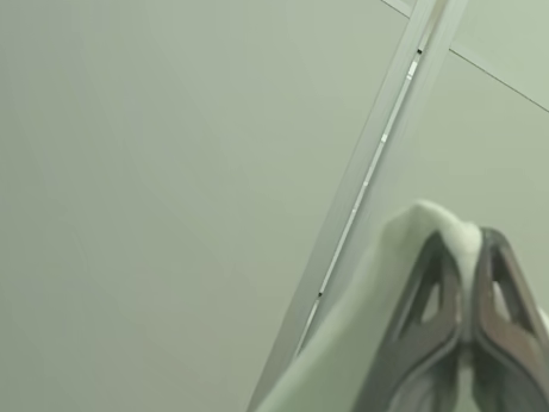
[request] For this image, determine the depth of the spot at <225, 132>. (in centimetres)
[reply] 79.7 cm.
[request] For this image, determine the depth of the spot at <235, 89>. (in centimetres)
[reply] 80.3 cm.
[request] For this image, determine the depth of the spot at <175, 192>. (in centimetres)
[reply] 77.9 cm.
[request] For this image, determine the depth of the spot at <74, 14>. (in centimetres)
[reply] 75.8 cm.
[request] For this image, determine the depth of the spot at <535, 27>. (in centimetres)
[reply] 89.5 cm.
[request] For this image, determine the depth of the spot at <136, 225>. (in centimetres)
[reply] 76.9 cm.
